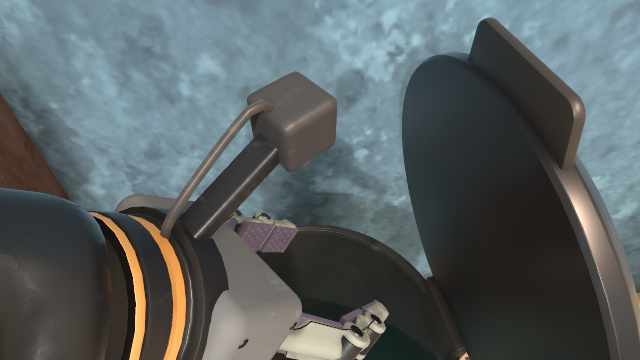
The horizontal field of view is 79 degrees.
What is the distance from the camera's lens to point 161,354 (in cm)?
11.1

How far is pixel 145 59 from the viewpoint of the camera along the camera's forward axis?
39.4 cm

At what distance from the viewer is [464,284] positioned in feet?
0.922

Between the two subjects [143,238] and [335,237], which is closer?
[143,238]

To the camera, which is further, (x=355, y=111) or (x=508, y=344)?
(x=355, y=111)

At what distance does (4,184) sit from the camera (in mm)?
433

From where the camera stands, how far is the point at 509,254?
0.641ft

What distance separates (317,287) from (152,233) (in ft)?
1.337

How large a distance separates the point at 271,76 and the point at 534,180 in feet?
1.009

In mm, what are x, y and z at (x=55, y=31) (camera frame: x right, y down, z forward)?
(-254, -143, 372)

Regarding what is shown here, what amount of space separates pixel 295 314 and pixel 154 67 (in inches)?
13.43

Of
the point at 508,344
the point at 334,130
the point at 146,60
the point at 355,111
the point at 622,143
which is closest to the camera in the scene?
the point at 334,130

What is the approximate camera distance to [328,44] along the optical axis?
1.250 feet

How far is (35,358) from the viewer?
0.084 meters

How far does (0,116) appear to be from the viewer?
0.424 metres

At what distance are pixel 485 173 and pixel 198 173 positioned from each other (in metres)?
0.145

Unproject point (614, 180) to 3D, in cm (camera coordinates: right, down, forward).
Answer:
(40.0, 0.1, 52.6)

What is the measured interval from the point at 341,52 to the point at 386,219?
11.42 inches

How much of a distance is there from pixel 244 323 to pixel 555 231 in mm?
121

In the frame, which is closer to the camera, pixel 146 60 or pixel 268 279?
pixel 268 279

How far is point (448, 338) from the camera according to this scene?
0.336 m

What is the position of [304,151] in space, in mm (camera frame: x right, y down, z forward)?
(-5, -10, 135)

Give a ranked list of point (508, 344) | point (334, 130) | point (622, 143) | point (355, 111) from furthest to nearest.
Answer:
point (622, 143)
point (355, 111)
point (508, 344)
point (334, 130)
